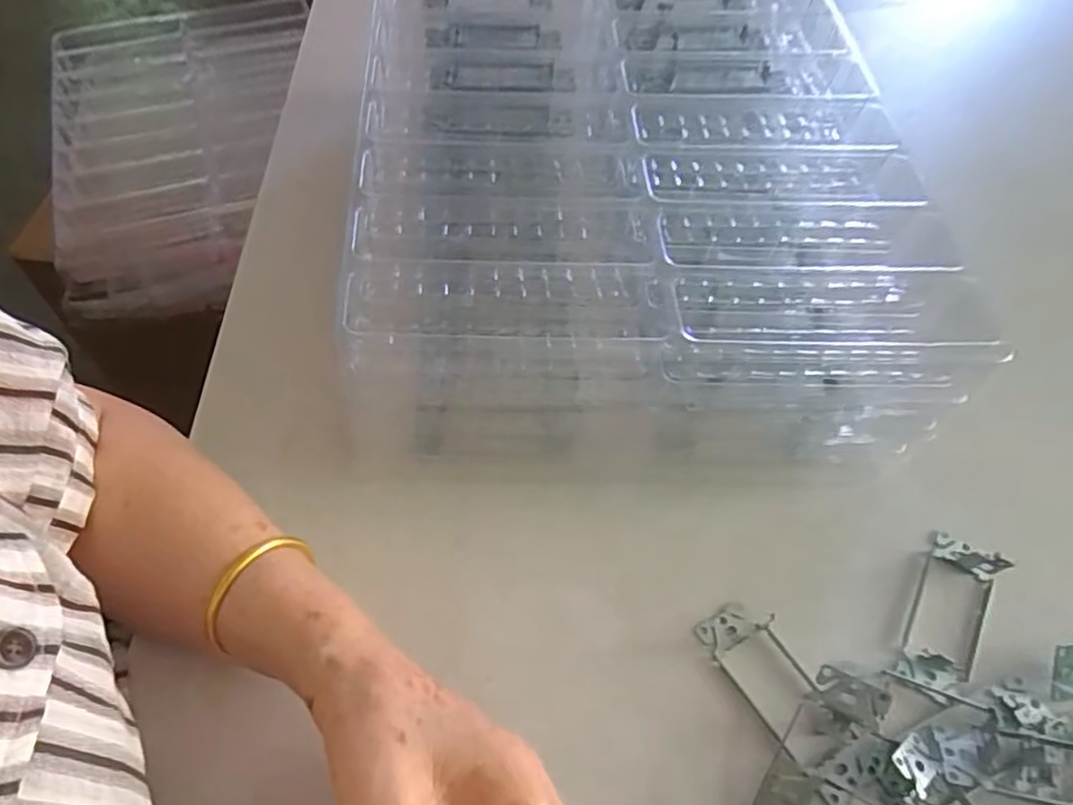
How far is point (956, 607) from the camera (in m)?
0.34
